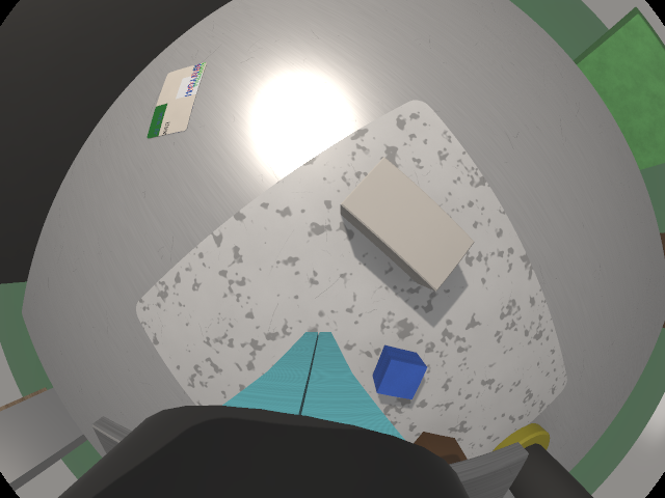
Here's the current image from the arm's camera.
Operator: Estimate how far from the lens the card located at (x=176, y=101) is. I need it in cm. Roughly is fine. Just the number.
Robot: 18
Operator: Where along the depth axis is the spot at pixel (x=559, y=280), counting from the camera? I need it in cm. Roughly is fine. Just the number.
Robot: 17
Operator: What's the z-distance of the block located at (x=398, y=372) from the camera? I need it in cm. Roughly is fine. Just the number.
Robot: 15
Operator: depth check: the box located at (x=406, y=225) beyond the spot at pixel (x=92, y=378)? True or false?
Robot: False
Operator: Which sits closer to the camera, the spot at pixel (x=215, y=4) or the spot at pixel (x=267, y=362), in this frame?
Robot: spot at pixel (x=267, y=362)
